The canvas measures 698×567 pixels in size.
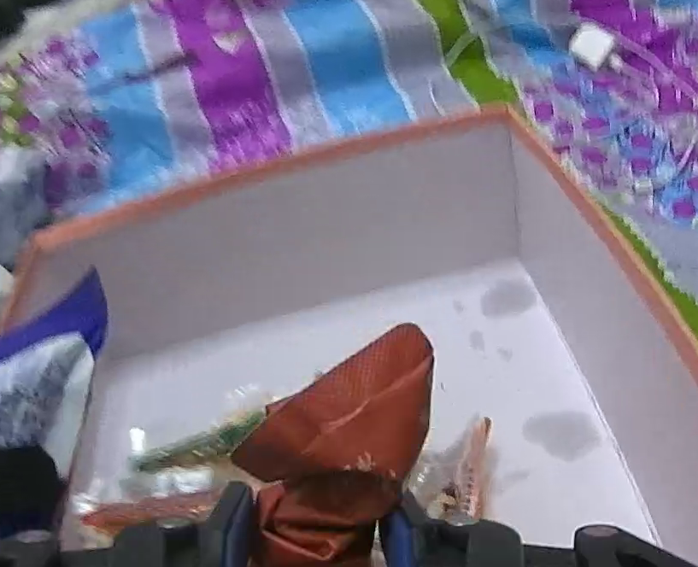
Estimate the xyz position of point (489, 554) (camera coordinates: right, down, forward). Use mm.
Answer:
(21, 38, 83)

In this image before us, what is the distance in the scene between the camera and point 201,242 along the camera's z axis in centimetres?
39.1

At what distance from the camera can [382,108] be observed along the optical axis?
622 mm

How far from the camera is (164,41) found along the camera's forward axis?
639 mm

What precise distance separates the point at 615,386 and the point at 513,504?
0.257ft

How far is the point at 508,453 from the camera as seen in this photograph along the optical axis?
0.321m

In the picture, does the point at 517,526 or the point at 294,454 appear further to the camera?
the point at 517,526

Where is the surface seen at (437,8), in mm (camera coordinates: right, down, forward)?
(99, -301, 642)

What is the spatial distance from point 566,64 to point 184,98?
406mm

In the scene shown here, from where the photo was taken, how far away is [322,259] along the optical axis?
412 millimetres

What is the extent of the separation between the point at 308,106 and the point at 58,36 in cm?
32.1

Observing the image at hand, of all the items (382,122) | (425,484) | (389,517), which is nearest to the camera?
(389,517)

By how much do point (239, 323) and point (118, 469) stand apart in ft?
0.431

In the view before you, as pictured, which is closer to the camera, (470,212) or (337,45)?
(470,212)

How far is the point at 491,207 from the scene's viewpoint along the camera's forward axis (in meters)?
0.403

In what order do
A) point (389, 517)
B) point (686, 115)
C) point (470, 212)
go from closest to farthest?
point (389, 517) → point (470, 212) → point (686, 115)

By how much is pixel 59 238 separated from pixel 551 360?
309mm

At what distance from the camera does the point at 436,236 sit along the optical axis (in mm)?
413

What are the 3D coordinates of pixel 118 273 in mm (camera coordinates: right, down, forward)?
(-149, -8, 392)

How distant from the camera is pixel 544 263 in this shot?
373 mm

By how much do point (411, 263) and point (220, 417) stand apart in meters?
0.160

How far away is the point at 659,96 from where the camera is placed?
1.804 ft

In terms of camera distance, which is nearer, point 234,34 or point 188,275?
point 188,275
